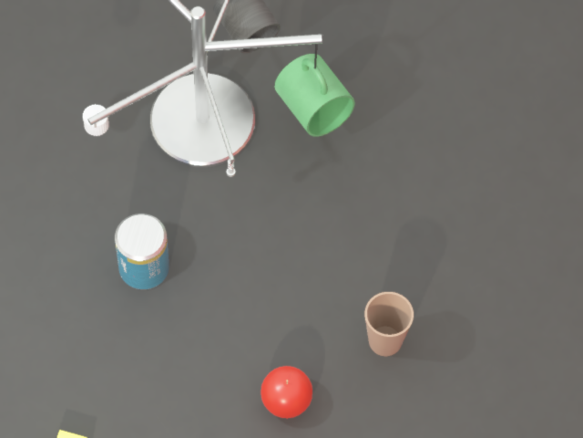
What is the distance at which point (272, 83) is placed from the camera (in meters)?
3.293

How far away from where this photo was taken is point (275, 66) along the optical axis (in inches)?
130.18

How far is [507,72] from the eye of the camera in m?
3.308

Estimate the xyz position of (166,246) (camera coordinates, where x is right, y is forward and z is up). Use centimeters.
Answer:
(-17.9, 306.9, -4.0)

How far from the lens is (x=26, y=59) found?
330.4cm

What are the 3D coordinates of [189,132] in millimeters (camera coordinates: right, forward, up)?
(-155, 3238, 130)

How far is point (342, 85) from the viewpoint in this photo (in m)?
3.148

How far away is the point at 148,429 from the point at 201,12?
1.949 feet

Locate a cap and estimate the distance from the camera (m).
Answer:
[99,124], 3.072 m

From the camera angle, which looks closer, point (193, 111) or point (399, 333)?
point (399, 333)

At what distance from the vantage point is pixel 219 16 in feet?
10.250

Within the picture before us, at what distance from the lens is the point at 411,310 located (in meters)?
3.025

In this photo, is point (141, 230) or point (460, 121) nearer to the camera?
point (141, 230)

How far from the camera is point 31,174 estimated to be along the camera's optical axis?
3218 mm

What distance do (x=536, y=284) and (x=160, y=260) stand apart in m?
0.555

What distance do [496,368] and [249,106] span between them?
1.816ft

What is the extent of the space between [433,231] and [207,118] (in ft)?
1.251

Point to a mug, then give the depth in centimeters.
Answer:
(248, 20), 313.7 centimeters

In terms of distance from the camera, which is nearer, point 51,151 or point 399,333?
point 399,333
